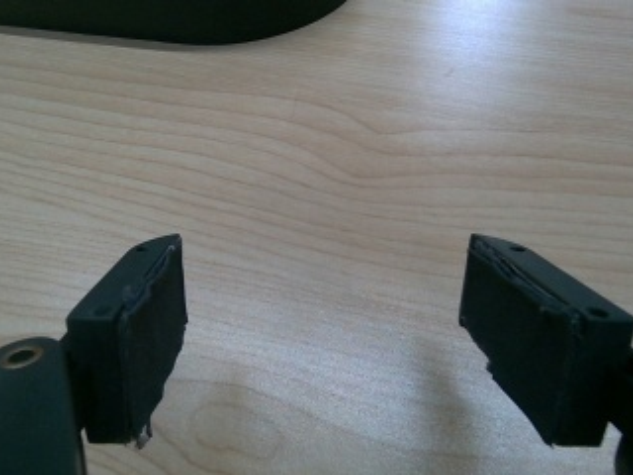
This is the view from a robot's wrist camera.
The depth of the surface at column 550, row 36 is 0.206 meters.
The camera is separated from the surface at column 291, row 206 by 0.155 meters.
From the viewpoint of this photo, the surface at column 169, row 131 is 0.180 meters away.
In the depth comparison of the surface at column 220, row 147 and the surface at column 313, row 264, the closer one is the surface at column 313, row 264.
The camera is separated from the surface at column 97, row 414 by 0.066 meters.
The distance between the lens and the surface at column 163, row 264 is 0.082 meters.
